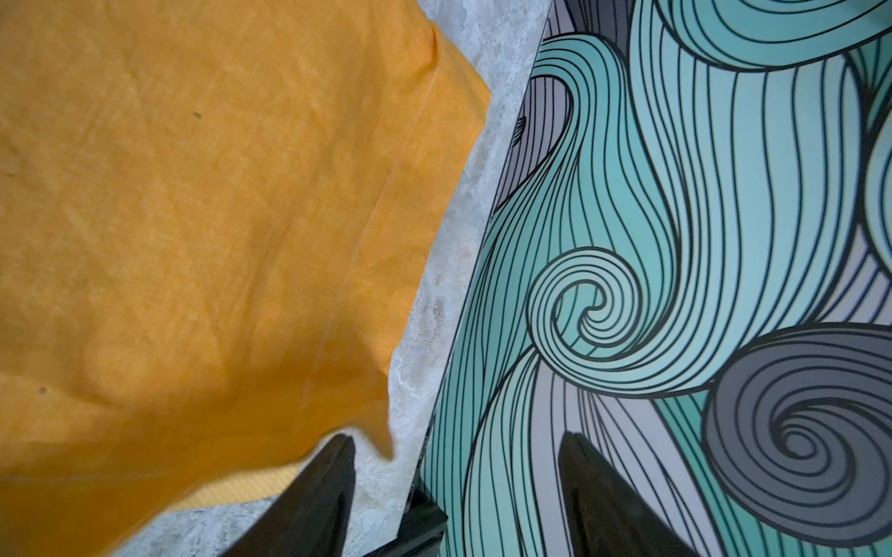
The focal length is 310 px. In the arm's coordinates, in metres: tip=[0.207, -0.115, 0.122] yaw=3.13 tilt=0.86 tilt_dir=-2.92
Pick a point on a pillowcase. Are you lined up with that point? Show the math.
Pillowcase: at (193, 216)
Spot straight below the gripper: (292, 332)
Gap right in the image ≈ -0.033 m
Gap up in the image ≈ 0.061 m
Image right, in the arm's axes = (cos(yaw), sin(yaw)) = (cos(3.13), sin(3.13)) = (-1.000, 0.012)
Image up, in the arm's axes = (-sin(yaw), cos(yaw)) = (-0.012, -1.000)
Move = gap right × image right + gap up × image up = -0.033 × (-1.000, 0.012) + 0.061 × (-0.012, -1.000) = (0.032, -0.061) m
New position = tip + move = (0.207, -0.115) + (0.032, -0.061) = (0.239, -0.176) m
Length of the move = √(0.032² + (-0.061)²) = 0.069 m
Lined up (within 0.02 m)? 0.069 ≥ 0.02, so no
